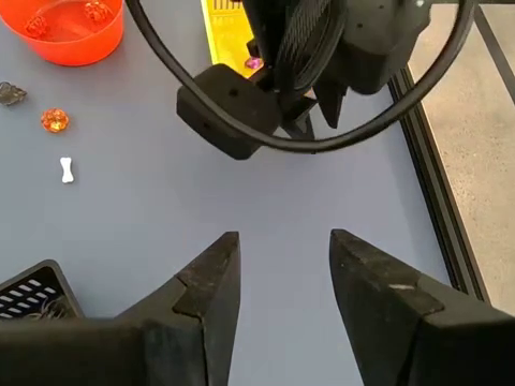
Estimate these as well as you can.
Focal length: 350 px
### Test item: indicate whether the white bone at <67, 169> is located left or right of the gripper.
Left

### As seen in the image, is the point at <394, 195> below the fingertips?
No

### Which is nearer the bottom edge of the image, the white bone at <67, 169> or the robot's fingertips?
The robot's fingertips

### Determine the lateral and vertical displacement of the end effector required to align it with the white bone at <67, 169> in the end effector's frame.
Left: 17.9 cm, down: 4.0 cm

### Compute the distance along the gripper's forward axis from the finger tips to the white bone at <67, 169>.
21.6 cm

